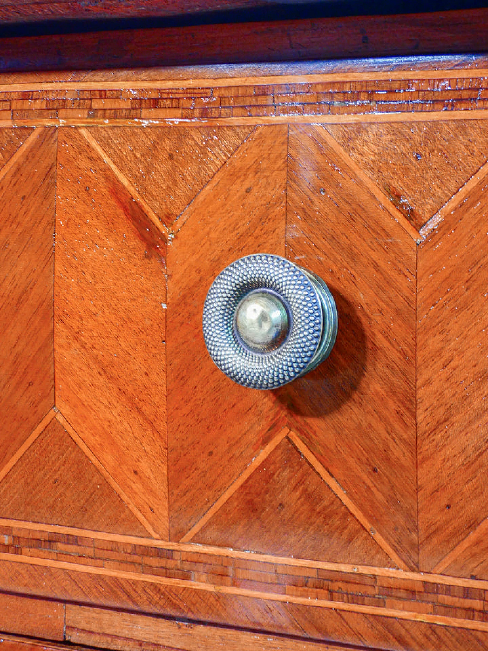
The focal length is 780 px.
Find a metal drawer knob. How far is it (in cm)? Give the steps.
Pixel: (268, 321)
Endpoints: (203, 321), (336, 321)
Span in the image = 336 - 203 = 133 px
True span ≈ 3.0 cm
Depth = focal length · true span / span in the image = 780 · 3.0 / 133 = 17.6 cm
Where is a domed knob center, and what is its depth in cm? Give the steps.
Pixel: (261, 321)
Endpoints: (257, 290), (266, 352)
Span in the image = √((266 - 257)² + (352 - 290)²) = 63 px
True span ≈ 1.4 cm
Depth = focal length · true span / span in the image = 780 · 1.4 / 63 = 17.3 cm
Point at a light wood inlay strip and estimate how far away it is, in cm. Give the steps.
Pixel: (345, 499)
Endpoints: (289, 433), (406, 569)
Span in the image = √((406 - 289)² + (569 - 433)²) = 179 px
True span ≈ 4.4 cm
Depth = focal length · true span / span in the image = 780 · 4.4 / 179 = 19.2 cm
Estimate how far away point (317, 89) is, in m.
0.182
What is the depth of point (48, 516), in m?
0.207
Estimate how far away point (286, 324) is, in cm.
17.1
